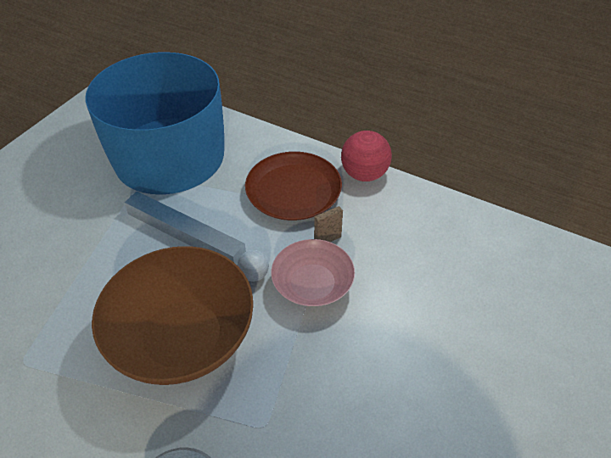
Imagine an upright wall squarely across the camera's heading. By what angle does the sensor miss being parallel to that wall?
49 degrees

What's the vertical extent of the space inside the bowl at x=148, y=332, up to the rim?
0.05 meters

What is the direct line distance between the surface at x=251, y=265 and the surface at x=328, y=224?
0.12 meters

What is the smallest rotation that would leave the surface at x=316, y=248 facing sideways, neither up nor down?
47 degrees

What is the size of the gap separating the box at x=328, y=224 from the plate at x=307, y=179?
0.03 meters

